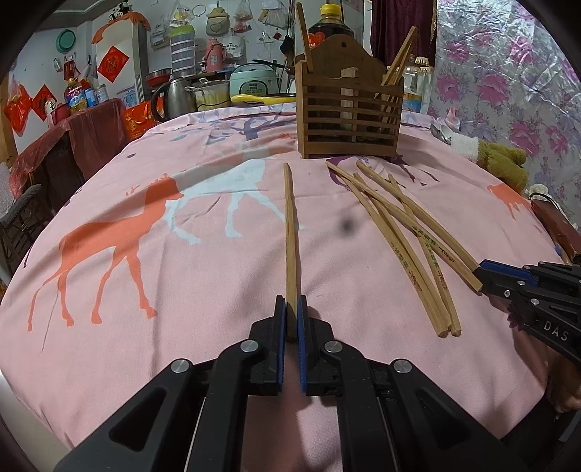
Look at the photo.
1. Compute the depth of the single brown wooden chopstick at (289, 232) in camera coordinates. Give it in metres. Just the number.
0.172
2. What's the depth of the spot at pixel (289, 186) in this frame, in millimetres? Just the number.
224
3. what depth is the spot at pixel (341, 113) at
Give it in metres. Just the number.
0.248
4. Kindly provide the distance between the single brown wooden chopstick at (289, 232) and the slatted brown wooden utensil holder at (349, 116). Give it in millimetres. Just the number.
195
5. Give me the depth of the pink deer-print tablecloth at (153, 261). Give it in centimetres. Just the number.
15.0
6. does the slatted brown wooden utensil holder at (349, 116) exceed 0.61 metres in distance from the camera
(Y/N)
N
